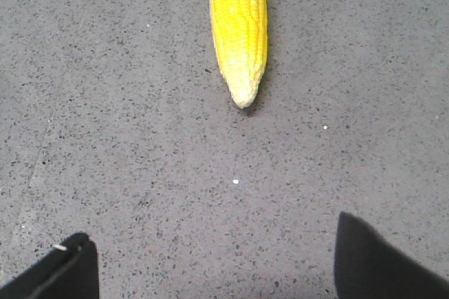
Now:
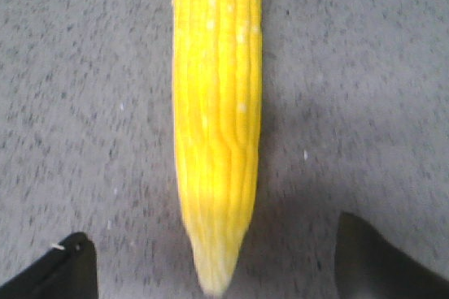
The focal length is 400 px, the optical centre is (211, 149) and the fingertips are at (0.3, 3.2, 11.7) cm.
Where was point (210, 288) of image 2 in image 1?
[241, 100]
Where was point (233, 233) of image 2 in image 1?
[253, 66]
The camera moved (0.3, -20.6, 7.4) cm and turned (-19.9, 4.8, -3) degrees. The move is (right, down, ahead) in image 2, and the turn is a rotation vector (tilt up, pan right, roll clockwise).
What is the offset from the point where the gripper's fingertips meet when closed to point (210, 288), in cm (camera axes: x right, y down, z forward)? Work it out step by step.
Same point in image 1: (241, 100)
Lens distortion: small
With the camera's turn undone = (241, 100) rotated by (19.9, -4.8, 3) degrees = (215, -52)
Disparity in y = -52 - 288 = -340 px
Pixels from centre = -52 - 149 = -201 px
Depth = (focal length * move down - pixels from centre * move ahead) / disparity = (400 * (-20.6) - (-201) * 7.4) / (-340) = (-8240 - (-1487.4)) / (-340) = -6752.6 / (-340) = 19.9 cm
Right of the camera = (x - centre x) * depth / focal length = (210 - 211) * 19.9 / 400 = 0.0 cm
Down from the camera = (y - centre y) * depth / focal length = (288 - 149) * 19.9 / 400 = 6.9 cm
From the fingertips = (right, down, depth) - fingertips = (0.0, 6.9, 19.9) - (0.3, 3.2, 11.7) = (-0.3, 3.7, 8.2) cm
Would closing now pinch that exact spot? no
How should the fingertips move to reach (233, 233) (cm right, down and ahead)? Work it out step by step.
Same point in image 1: (253, 66)
Lens distortion: small
With the camera's turn undone = (253, 66) rotated by (19.9, -4.8, 3) degrees = (232, -94)
Disparity in y = -94 - 233 = -327 px
Pixels from centre = -94 - 149 = -243 px
Depth = (focal length * move down - pixels from centre * move ahead) / disparity = (400 * (-20.6) - (-243) * 7.4) / (-327) = (-8240 - (-1798.2)) / (-327) = -6441.8 / (-327) = 19.7 cm
Right of the camera = (x - centre x) * depth / focal length = (233 - 211) * 19.7 / 400 = 1.1 cm
Down from the camera = (y - centre y) * depth / focal length = (233 - 149) * 19.7 / 400 = 4.1 cm
From the fingertips = (right, down, depth) - fingertips = (1.1, 4.1, 19.7) - (0.3, 3.2, 11.7) = (0.8, 0.9, 8.0) cm
Would closing now pinch that exact spot? no
